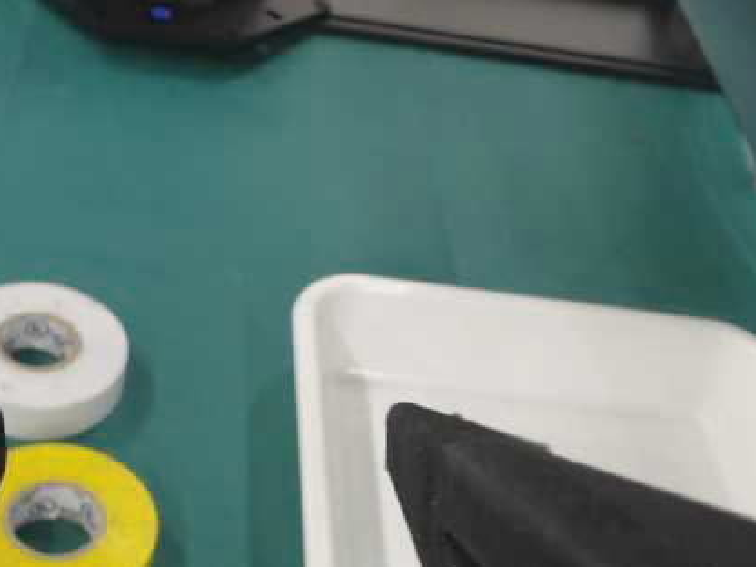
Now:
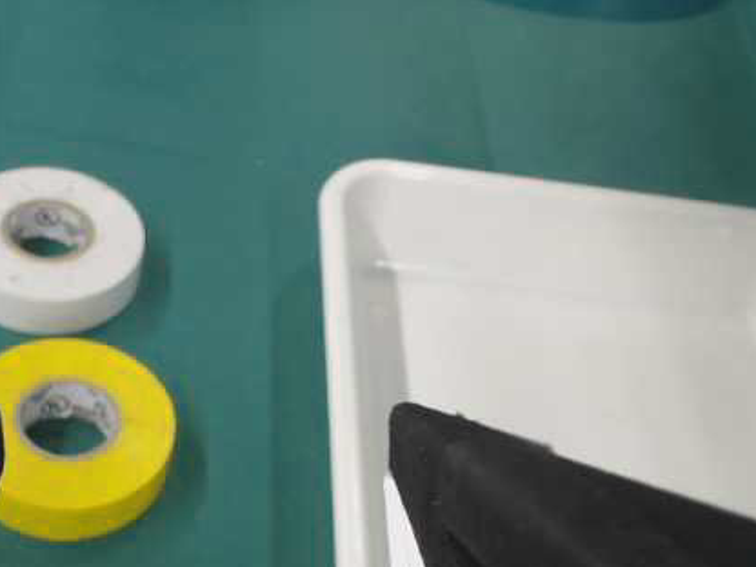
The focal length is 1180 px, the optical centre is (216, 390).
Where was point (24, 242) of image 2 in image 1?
[14, 353]
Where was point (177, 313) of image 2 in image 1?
[159, 419]
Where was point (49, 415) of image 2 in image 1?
[38, 516]
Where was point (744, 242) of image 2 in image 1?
[693, 350]
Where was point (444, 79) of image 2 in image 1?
[411, 198]
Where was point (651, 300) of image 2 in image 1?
[609, 405]
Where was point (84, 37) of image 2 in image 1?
[72, 161]
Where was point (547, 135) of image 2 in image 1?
[509, 250]
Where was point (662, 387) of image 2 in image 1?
hidden
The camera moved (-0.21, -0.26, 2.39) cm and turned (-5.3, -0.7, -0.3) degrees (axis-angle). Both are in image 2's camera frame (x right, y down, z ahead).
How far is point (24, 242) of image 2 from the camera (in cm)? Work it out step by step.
In image 1: (14, 353)
Lens distortion: small
Without the rotation = (14, 353) rotated by (5.3, 0.7, 0.3) degrees = (28, 242)
Shift in x = 28 − 24 = 4 px, too small to triangulate
Estimated depth ≈ 46.8 cm
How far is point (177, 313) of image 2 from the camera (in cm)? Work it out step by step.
In image 1: (159, 419)
Lens distortion: small
Without the rotation = (159, 419) rotated by (5.3, 0.7, 0.3) degrees = (173, 309)
Shift in x = 173 − 177 = -4 px, too small to triangulate
Estimated depth ≈ 45.9 cm
